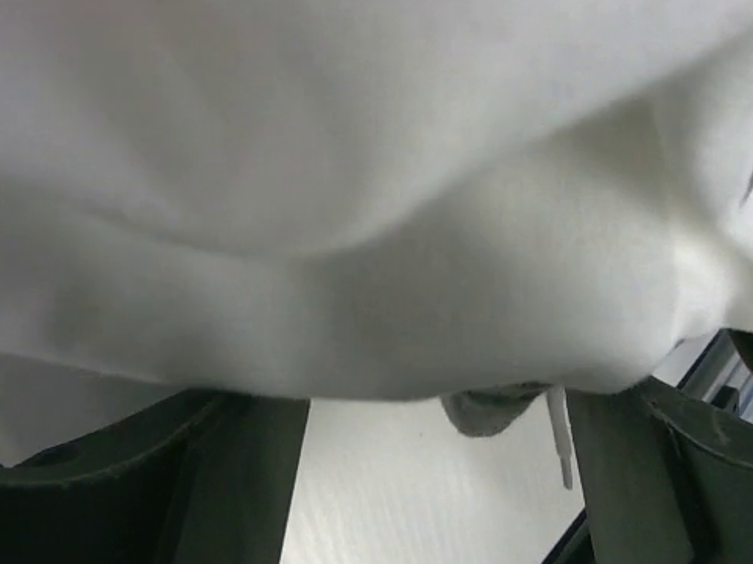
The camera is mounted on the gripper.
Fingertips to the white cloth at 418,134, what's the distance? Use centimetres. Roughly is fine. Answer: 9 centimeters
